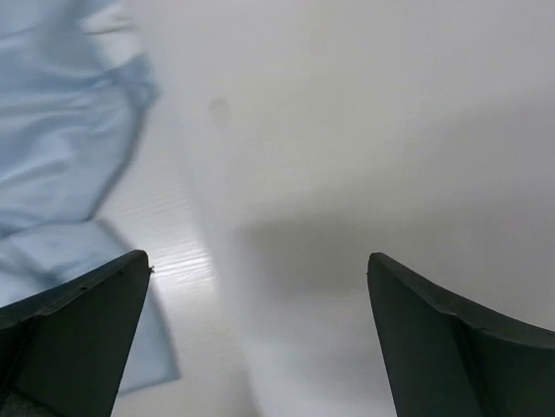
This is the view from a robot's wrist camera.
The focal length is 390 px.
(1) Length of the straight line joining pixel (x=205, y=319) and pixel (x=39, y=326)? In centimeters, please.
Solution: ~29.7 cm
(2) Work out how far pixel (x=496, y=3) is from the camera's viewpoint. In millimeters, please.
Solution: Looks like 347 mm.
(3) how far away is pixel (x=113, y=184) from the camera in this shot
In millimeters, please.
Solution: That's 383 mm.
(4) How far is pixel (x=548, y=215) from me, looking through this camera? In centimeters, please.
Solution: The camera is 33.2 cm from pixel (x=548, y=215).
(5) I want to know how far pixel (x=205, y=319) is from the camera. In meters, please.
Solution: Estimated at 0.366 m.
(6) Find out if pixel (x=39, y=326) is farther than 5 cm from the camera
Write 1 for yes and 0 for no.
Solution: 1
